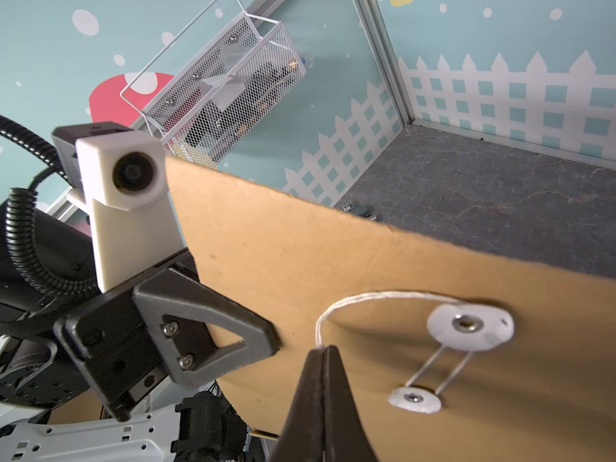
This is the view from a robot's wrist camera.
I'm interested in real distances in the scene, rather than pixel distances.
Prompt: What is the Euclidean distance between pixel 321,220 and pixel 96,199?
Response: Approx. 11.9 centimetres

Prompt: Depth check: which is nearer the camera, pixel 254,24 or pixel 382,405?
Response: Pixel 382,405

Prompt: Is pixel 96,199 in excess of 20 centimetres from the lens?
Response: No

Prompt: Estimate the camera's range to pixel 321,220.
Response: Approx. 8.0 centimetres

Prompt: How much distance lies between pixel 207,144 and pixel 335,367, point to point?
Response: Approx. 40.4 centimetres

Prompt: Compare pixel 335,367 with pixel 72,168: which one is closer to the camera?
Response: Pixel 335,367

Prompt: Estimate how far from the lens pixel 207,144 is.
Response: Approx. 41.3 centimetres

